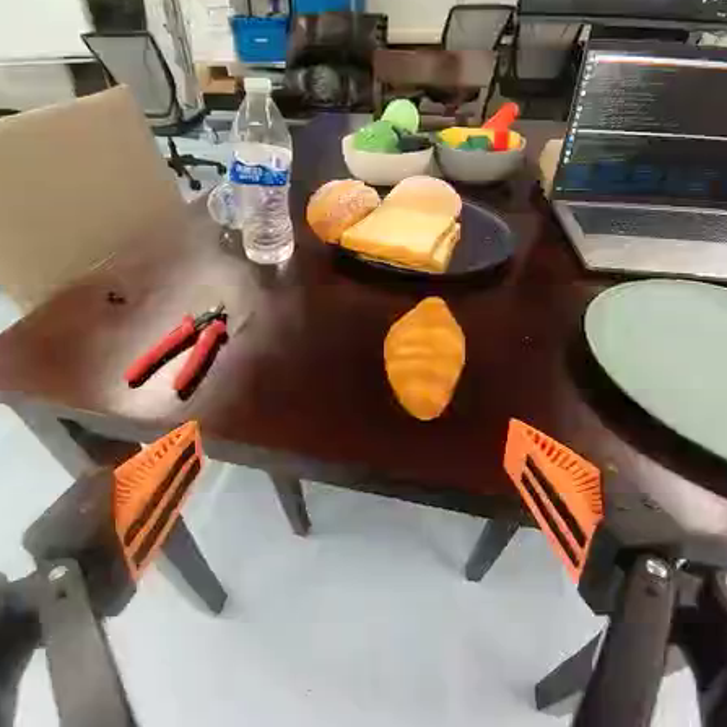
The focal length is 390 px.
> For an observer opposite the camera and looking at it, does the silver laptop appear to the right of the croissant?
No
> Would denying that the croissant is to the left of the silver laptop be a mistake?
Yes
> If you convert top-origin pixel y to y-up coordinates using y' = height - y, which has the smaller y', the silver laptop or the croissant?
The croissant
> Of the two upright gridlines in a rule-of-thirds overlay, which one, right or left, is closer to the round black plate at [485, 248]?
Right
